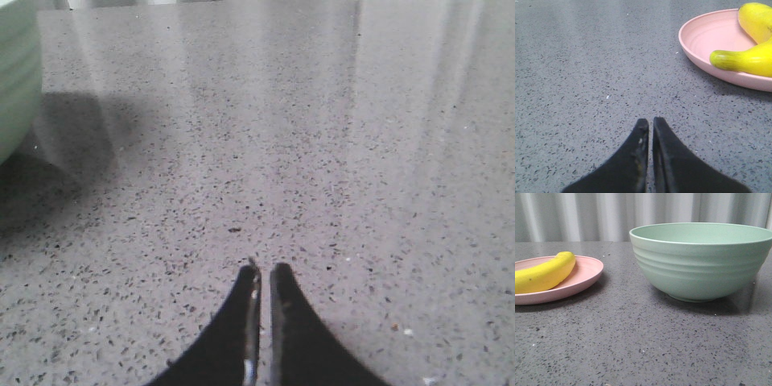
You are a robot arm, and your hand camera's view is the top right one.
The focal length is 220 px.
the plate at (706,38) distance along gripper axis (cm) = 21.4
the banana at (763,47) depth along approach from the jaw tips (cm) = 9.4
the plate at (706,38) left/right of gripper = right
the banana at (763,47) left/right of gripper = right
